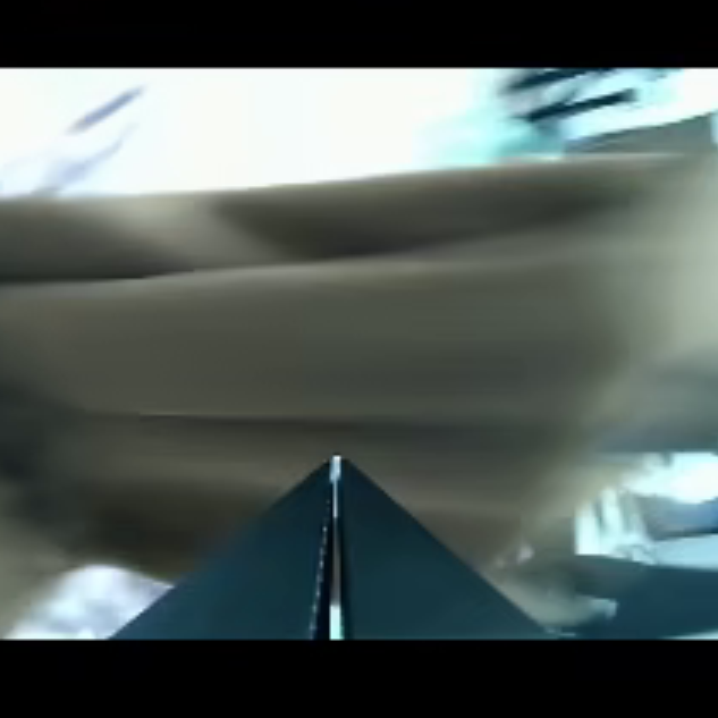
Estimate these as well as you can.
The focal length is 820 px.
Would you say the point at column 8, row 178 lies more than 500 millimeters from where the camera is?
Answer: No
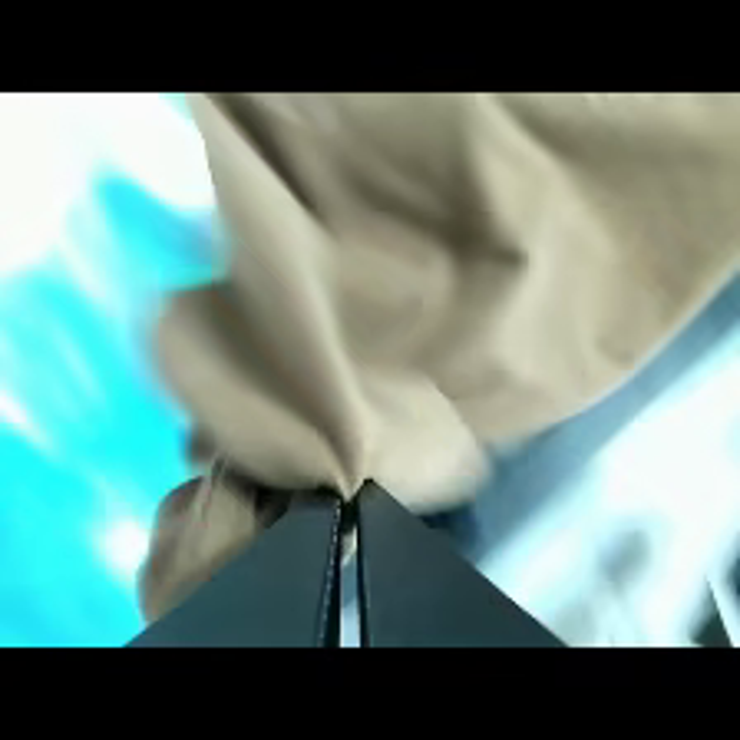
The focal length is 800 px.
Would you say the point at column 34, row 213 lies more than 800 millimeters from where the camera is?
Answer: No
